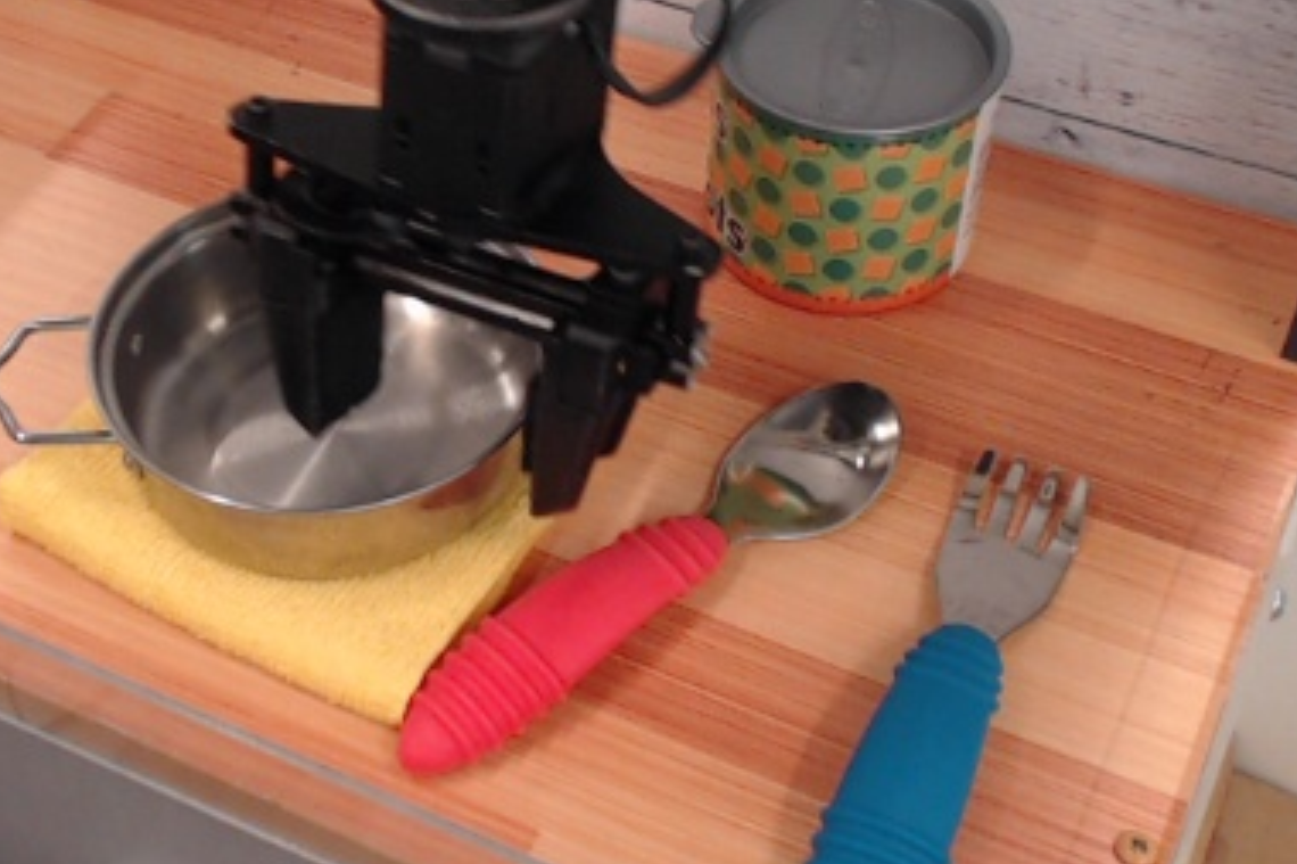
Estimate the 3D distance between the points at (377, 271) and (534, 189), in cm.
4.1
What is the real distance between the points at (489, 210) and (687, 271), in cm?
3.8
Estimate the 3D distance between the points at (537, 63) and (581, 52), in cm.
2.2
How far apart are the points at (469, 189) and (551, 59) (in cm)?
2.8
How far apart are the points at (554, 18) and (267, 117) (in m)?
0.075
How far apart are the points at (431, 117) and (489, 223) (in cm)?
2.3
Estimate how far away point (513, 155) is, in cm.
37.4
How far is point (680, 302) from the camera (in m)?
0.384
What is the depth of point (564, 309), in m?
0.395
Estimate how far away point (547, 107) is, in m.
0.381
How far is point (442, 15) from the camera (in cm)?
35.3
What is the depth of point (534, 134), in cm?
38.0
